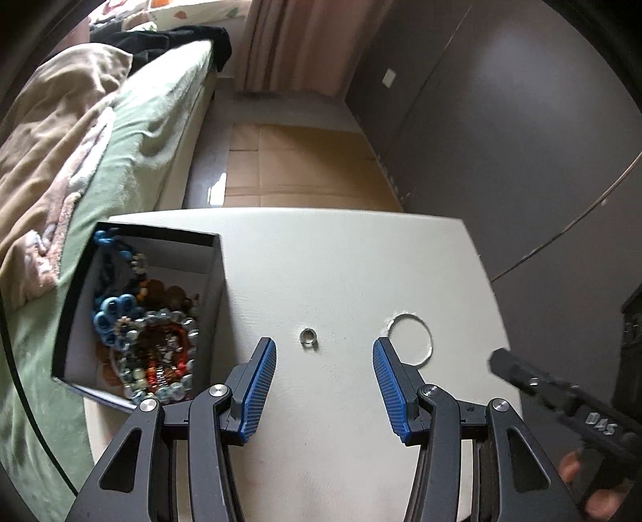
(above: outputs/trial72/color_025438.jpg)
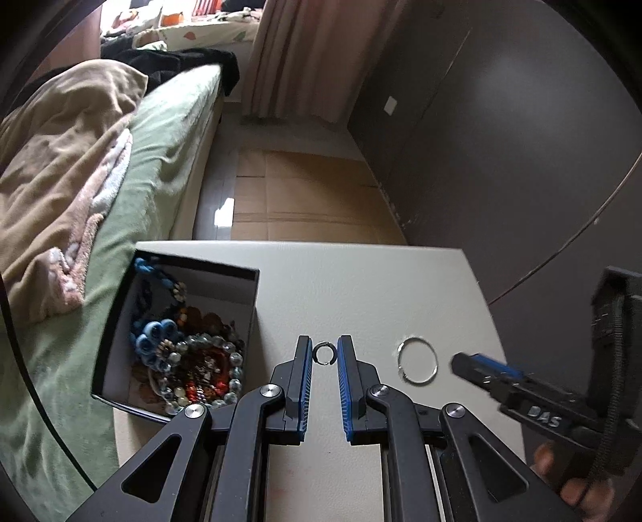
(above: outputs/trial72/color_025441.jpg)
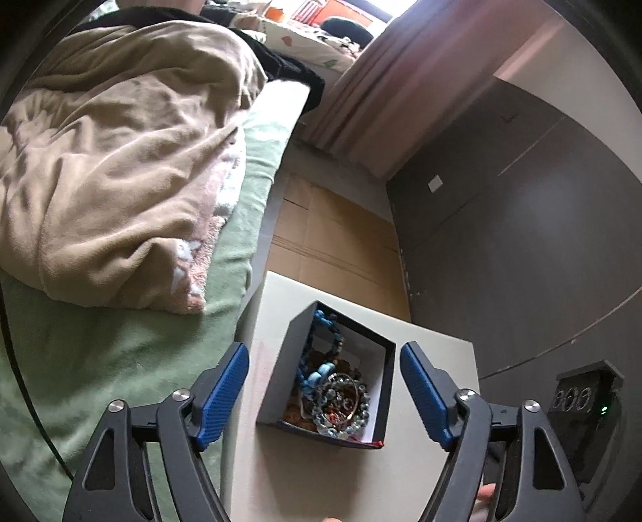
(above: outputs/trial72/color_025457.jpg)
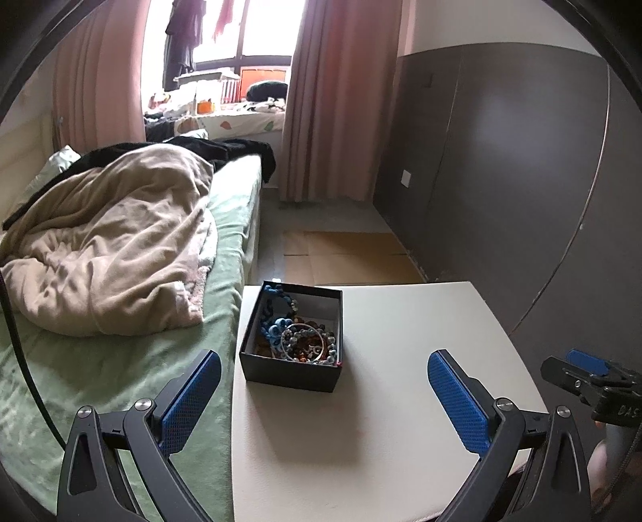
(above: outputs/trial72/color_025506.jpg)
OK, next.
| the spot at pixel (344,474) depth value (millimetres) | 188 |
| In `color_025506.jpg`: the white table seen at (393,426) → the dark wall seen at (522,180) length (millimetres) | 801 |
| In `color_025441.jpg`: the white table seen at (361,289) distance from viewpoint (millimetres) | 256 |
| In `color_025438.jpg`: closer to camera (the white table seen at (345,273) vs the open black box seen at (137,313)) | open black box |
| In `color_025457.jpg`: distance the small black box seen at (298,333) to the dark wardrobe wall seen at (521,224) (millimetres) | 924 |
